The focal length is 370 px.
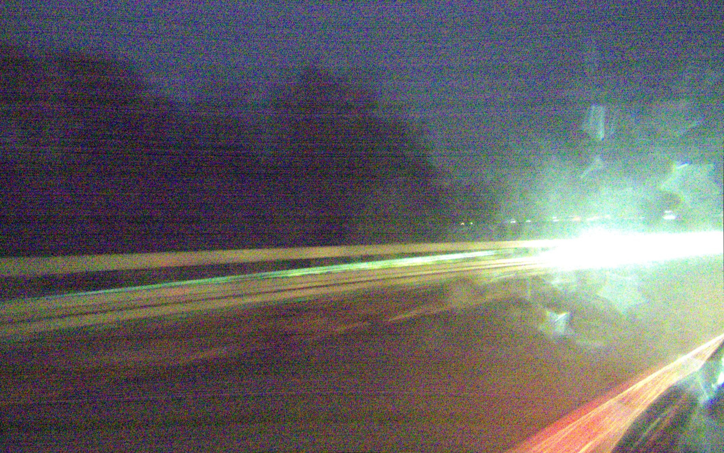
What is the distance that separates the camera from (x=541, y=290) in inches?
335

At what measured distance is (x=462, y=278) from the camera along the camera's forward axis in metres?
8.29

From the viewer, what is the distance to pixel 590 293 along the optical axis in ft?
26.4

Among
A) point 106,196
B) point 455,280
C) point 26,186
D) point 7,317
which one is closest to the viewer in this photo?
point 455,280

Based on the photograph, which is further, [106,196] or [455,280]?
[106,196]

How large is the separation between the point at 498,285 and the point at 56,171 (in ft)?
98.5

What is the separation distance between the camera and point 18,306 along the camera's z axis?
55.5 ft

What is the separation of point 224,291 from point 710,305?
59.7 feet

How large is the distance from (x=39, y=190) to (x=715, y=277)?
1508 inches

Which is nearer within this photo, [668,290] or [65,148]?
[668,290]

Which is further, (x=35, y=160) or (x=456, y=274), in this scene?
(x=35, y=160)

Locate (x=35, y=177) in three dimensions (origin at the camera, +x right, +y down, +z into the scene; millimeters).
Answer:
(-23682, -3137, 27574)

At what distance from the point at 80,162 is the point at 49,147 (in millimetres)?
3439

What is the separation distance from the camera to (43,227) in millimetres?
26902

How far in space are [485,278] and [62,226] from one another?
31004 mm

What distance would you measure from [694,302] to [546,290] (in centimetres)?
257

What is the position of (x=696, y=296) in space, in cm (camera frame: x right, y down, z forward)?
(726, 152, 801)

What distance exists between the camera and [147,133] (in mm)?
29838

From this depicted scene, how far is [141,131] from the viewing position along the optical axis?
34403 mm

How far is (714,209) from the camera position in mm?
19552

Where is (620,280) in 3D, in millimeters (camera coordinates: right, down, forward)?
(7095, 1499, 10070)

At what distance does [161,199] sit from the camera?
36072mm

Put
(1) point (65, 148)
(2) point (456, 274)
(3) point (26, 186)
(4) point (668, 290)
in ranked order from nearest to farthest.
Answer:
1. (2) point (456, 274)
2. (4) point (668, 290)
3. (1) point (65, 148)
4. (3) point (26, 186)
